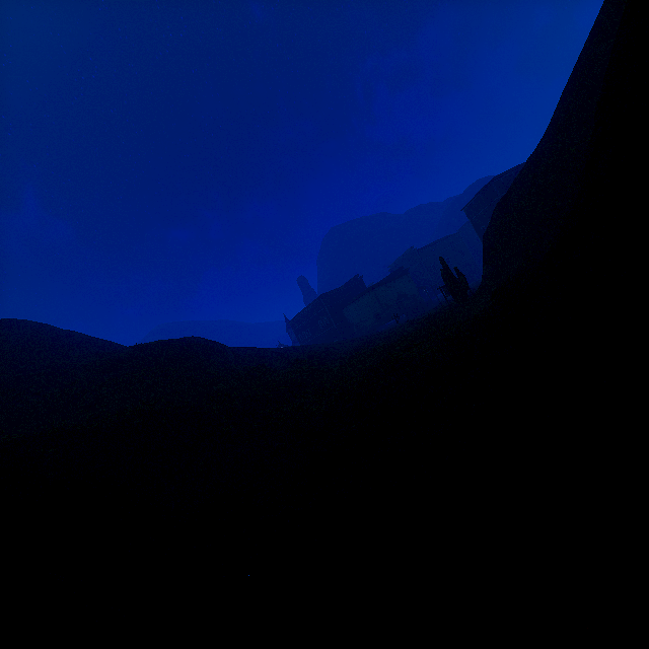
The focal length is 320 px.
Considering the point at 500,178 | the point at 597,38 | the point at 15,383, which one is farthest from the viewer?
the point at 500,178

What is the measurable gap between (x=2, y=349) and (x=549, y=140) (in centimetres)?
4474

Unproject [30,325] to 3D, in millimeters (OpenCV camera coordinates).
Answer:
(-32343, 56, 35750)

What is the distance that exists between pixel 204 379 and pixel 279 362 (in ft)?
44.9

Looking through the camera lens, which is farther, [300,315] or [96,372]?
[300,315]

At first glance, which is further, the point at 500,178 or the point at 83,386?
the point at 500,178

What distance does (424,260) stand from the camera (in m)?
70.2

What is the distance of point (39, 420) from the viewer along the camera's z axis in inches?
743

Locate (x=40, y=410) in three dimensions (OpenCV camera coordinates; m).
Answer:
(-17.46, 5.26, 19.92)

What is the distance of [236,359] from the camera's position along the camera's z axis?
36312 mm

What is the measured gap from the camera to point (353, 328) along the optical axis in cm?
6203

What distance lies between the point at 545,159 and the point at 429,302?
43.2m

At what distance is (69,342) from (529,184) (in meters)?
44.3

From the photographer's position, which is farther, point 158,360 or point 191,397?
point 158,360

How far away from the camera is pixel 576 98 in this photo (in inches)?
636

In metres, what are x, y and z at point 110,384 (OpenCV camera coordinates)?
(-14.75, 4.15, 22.31)

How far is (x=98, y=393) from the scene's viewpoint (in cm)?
2123

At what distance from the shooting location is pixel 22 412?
19.7 meters

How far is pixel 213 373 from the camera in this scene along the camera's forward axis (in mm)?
24938

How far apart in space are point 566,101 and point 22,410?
35496mm

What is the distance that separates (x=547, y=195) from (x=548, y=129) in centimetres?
563

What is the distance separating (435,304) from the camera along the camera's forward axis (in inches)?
2124

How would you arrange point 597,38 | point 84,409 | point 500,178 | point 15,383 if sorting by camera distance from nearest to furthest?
point 597,38, point 84,409, point 15,383, point 500,178
